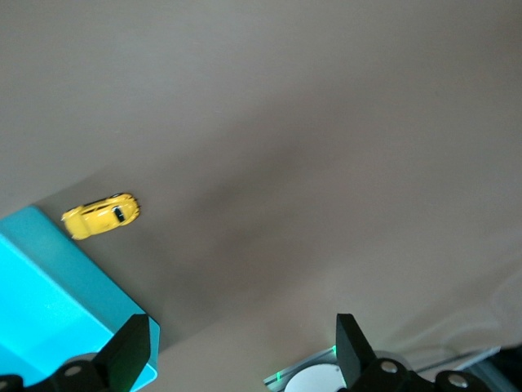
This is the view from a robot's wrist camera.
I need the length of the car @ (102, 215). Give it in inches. Best guess, 4.3 inches.
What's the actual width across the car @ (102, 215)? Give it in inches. My estimate is 1.9 inches.
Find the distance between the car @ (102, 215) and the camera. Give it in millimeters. 458 millimeters, roughly.
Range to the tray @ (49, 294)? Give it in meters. Close to 0.521 meters.
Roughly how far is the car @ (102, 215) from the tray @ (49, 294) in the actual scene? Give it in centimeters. Looks like 19.2 centimeters.
